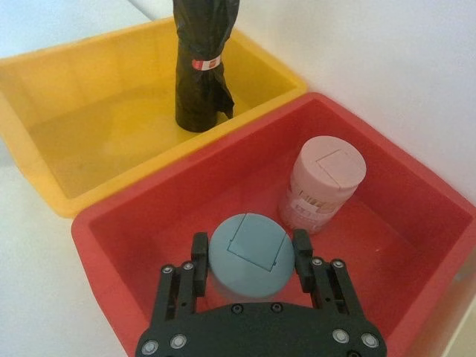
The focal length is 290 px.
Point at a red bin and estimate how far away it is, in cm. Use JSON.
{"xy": [134, 224], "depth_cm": 20.8}
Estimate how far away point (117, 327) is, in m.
0.147
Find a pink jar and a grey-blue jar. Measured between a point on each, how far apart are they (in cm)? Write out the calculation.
Pink jar: at (323, 187), depth ≈ 19.9 cm
Grey-blue jar: at (252, 255), depth ≈ 15.9 cm
Offset in the image plane ≈ 6.2 cm
Depth offset = 19.9 - 15.9 = 4.0 cm
Total distance = √(offset in the image plane² + depth offset²) = √(6.2² + 4.0²) = 7.4 cm
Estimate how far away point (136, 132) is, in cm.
30.4
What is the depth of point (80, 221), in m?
0.174
